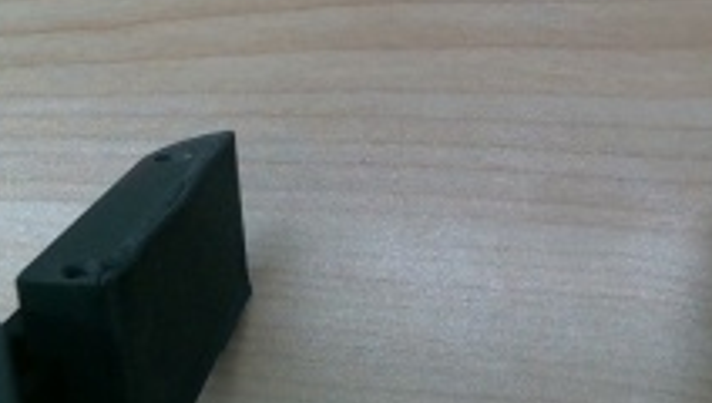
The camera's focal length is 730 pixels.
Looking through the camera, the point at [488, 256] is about 10.6 cm away.
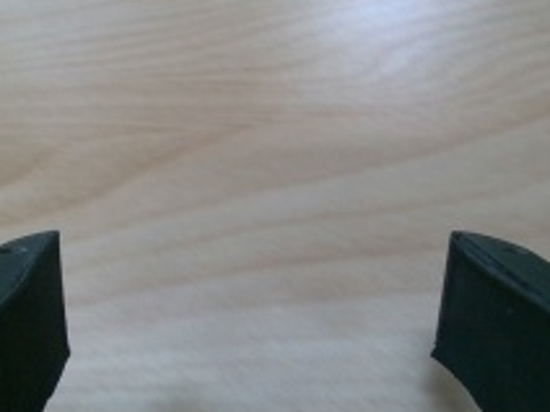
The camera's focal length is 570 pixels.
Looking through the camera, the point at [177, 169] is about 15.3 cm away.
